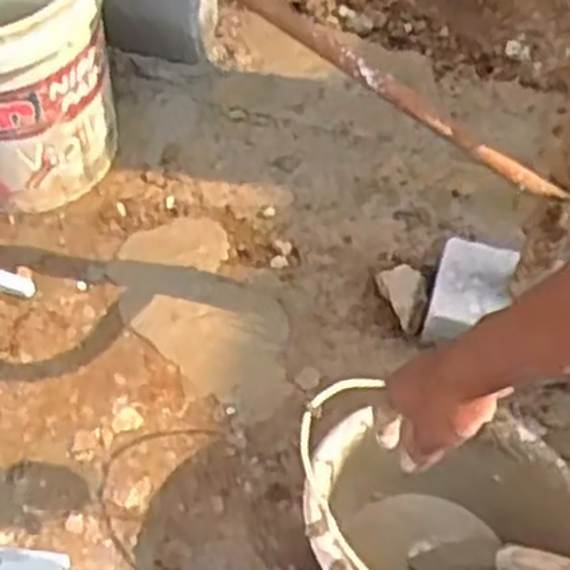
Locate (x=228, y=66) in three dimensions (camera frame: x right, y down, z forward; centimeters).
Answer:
(-10.1, -38.8, 167.8)

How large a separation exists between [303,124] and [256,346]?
444 mm

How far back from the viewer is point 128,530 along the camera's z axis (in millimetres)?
1136

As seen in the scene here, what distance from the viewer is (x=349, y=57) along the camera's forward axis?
36.03 inches

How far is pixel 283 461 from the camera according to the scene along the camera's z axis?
1.209 m

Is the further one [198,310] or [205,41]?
[205,41]

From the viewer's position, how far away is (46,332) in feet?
4.340

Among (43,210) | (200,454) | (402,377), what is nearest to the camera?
(402,377)

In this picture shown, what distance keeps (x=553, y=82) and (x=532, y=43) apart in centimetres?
7.3

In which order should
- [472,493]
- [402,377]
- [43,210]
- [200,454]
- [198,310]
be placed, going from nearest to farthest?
[402,377] < [472,493] < [200,454] < [198,310] < [43,210]

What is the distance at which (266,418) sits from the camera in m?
1.250

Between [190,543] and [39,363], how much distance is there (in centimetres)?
33.9

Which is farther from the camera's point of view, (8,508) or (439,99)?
(439,99)

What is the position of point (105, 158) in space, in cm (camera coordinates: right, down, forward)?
(-29.7, -21.0, 154.6)

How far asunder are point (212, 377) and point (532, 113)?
2.298ft

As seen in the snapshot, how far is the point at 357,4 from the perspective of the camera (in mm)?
1709

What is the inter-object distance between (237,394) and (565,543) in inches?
17.82

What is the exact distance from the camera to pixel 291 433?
1237 mm

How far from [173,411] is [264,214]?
0.377 metres

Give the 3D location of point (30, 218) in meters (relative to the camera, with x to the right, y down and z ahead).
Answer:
(-0.409, -0.106, 1.490)

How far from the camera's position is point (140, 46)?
1.597 metres

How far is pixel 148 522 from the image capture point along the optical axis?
1.141 meters

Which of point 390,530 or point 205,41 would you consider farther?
point 205,41
